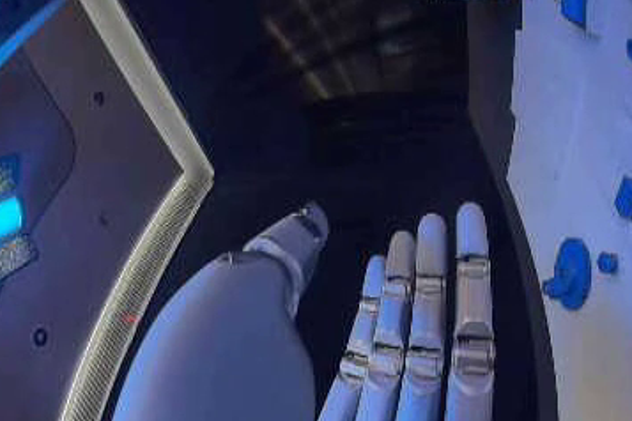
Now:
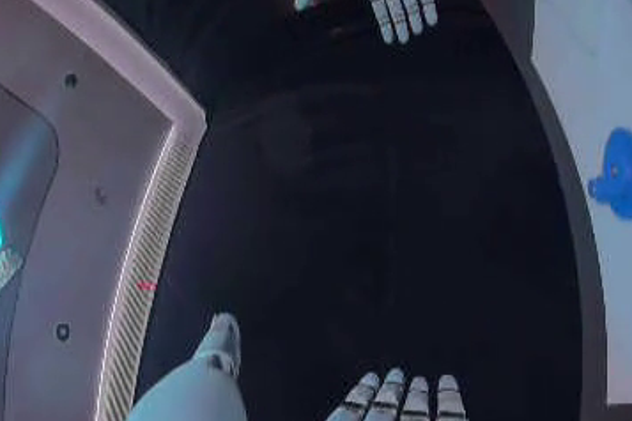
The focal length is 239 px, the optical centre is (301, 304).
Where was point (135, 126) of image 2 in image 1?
[148, 163]
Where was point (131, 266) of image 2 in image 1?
[120, 295]
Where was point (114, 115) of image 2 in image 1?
[131, 146]
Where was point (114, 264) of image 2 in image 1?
[103, 288]
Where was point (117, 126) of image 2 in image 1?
[132, 157]
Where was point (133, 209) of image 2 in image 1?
[132, 241]
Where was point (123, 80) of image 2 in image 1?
[146, 115]
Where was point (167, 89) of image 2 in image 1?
[183, 138]
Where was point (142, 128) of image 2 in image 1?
[154, 167]
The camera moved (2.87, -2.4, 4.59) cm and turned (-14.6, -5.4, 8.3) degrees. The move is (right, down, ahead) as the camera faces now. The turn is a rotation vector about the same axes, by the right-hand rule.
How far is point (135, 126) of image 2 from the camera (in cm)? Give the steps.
In image 1: (148, 163)
Lens distortion: too large to triangulate
Depth by eye: about 118.7 cm
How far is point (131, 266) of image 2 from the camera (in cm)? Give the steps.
In image 1: (120, 295)
Lens distortion: too large to triangulate
Depth by eye: about 128.9 cm
